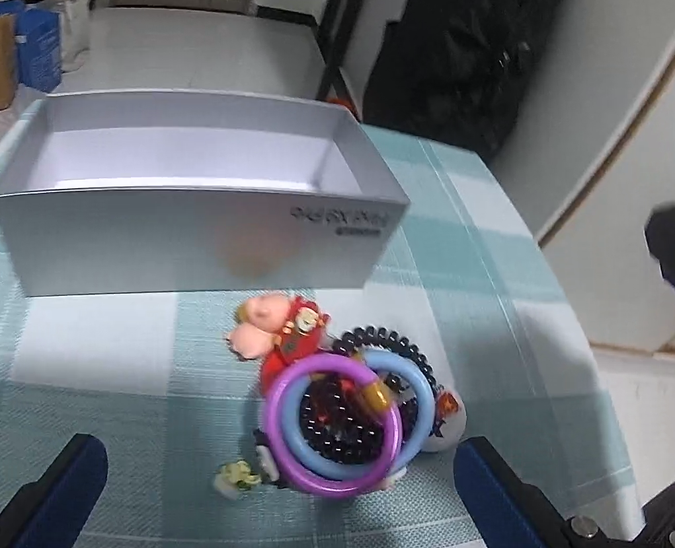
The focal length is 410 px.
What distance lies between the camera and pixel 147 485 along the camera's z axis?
123 millimetres

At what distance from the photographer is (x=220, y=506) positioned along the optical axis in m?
0.128

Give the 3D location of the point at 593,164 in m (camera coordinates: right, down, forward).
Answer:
(0.311, -0.141, 0.410)

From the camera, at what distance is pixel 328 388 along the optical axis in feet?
0.519

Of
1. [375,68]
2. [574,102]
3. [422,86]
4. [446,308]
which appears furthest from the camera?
[375,68]

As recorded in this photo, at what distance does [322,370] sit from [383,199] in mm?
81

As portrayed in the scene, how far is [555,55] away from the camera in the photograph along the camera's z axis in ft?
1.474

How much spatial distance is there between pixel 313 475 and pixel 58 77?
1.458m

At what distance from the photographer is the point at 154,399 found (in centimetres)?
14.7

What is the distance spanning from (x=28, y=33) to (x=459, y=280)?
122.7 cm

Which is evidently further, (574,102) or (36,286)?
(574,102)

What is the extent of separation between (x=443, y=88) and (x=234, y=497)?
0.528m

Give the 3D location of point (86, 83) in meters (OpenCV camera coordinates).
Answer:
(-0.802, -0.682, 1.078)

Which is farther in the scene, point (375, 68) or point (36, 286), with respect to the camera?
point (375, 68)

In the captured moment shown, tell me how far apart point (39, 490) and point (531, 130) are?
2.032 ft

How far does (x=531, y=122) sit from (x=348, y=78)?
100.6 centimetres

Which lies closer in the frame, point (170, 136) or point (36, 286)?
point (36, 286)

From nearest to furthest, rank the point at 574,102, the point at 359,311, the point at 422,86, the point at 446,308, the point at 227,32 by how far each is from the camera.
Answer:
the point at 359,311
the point at 446,308
the point at 574,102
the point at 422,86
the point at 227,32

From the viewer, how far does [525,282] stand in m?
0.288

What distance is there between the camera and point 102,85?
108.8 cm

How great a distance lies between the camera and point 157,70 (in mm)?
1246

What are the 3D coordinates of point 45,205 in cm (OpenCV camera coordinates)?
(-10.8, -3.0, 12.4)

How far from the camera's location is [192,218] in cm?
15.5
